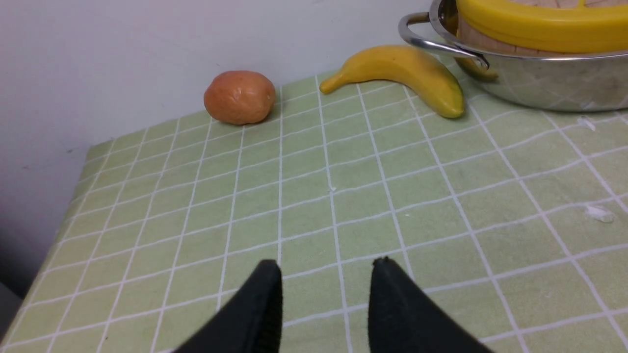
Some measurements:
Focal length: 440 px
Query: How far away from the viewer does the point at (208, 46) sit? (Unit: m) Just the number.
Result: 0.535
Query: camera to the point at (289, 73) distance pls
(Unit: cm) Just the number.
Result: 56.5
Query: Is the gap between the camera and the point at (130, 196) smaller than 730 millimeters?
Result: Yep.
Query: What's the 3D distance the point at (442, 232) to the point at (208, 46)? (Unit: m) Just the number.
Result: 0.370
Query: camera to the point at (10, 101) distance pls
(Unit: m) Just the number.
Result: 0.559
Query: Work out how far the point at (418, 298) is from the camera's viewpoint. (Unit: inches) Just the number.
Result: 3.6
